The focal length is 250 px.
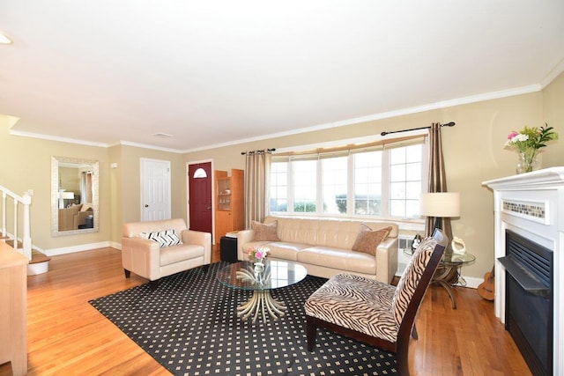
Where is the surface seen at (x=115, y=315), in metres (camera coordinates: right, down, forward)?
(-1.73, 1.33, 2.58)

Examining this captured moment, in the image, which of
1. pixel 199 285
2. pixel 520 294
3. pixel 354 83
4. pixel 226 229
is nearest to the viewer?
pixel 520 294

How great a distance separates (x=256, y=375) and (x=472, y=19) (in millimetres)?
2926

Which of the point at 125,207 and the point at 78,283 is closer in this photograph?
the point at 78,283

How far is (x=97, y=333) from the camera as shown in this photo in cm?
228

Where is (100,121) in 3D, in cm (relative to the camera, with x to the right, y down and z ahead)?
(-300, -110, 411)

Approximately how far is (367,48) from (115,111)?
3465 millimetres

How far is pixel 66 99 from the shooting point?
311 cm

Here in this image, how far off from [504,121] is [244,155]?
170 inches

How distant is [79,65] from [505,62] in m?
3.98

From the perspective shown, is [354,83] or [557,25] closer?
[557,25]

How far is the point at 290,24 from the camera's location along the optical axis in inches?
69.7

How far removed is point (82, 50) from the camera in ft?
6.75

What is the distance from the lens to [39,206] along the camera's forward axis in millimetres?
4992

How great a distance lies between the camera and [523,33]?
190cm

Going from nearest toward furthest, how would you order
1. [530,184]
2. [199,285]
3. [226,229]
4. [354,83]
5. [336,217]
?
[530,184], [354,83], [199,285], [336,217], [226,229]

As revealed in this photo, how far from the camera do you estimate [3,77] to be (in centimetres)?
251

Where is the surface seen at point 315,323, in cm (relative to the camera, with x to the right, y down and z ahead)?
(27, 109, 199)

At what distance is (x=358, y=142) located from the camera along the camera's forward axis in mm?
4074

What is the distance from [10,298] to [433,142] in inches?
176

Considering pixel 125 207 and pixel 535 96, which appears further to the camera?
pixel 125 207

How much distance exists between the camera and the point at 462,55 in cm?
220

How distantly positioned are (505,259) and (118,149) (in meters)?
6.80
